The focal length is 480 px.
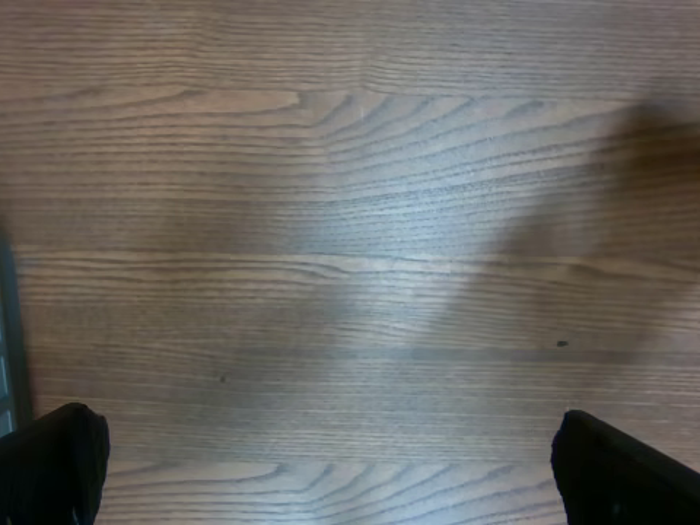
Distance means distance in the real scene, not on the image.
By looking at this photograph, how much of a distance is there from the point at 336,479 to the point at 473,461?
109mm

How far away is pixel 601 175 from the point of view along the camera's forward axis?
1.235 ft

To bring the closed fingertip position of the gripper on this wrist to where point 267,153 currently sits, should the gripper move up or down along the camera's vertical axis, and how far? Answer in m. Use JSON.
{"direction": "up", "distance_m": 0.116}

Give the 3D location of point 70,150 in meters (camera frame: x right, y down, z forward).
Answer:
(-0.210, -0.084, 0.344)

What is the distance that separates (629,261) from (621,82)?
5.49 inches

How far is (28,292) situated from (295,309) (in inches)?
8.00

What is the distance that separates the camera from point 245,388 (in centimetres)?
36.0

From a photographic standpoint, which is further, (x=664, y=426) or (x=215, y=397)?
(x=664, y=426)

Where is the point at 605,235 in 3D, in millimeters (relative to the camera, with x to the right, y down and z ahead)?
(199, -21, 378)

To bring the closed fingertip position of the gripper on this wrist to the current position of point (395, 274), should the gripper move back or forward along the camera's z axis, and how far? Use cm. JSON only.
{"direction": "forward", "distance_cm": 27.1}

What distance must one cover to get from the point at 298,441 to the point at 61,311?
0.206 m

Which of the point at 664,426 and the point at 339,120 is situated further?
the point at 664,426

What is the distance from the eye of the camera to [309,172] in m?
0.358

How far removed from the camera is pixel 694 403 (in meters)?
0.388

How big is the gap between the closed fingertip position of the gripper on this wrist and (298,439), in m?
0.290

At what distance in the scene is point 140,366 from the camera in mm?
353

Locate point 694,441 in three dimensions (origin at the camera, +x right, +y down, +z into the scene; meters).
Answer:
(0.276, 0.143, 0.390)

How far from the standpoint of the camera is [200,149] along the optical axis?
1.152ft

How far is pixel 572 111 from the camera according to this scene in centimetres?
37.3

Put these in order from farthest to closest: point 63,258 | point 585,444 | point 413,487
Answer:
point 413,487, point 63,258, point 585,444

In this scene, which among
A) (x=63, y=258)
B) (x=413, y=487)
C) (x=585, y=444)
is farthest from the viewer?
(x=413, y=487)

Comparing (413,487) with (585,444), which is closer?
(585,444)

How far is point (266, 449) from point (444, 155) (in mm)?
265

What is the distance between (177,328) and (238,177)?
0.124 m

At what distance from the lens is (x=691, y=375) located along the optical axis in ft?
1.270

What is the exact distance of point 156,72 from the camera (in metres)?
0.347

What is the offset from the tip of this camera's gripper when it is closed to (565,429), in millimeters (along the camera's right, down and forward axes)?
(49, -1, 1)
